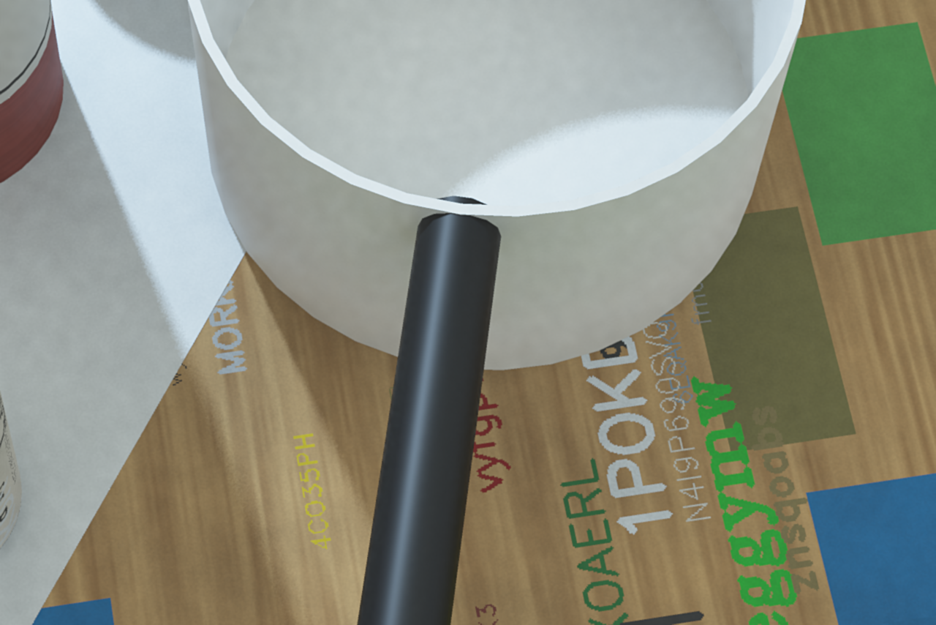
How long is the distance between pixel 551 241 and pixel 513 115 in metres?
0.111

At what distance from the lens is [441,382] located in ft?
2.500

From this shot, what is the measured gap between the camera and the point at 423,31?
928 millimetres

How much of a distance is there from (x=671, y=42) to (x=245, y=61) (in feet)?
0.420

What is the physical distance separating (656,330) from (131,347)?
0.151 metres

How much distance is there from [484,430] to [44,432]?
12.4 centimetres

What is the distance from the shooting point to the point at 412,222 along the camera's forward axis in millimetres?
805

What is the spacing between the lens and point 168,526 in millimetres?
856

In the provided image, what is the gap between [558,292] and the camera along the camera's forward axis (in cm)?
84.0

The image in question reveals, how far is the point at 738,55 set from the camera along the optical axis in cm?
92.6

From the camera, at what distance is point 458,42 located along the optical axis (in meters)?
0.926

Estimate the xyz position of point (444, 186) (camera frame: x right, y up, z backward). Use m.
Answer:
(-0.007, 0.037, -0.903)

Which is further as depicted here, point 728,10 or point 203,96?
point 728,10

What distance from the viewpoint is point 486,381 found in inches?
34.62

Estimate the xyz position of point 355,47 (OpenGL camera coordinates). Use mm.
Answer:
(-34, 79, -924)

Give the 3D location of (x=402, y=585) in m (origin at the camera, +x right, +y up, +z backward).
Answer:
(-0.015, -0.064, -0.725)

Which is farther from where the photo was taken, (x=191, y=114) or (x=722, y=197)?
(x=191, y=114)

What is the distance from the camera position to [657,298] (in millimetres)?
875

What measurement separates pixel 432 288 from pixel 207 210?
0.459 feet

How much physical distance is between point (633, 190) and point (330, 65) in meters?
0.153

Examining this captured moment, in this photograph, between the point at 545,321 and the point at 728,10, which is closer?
the point at 545,321
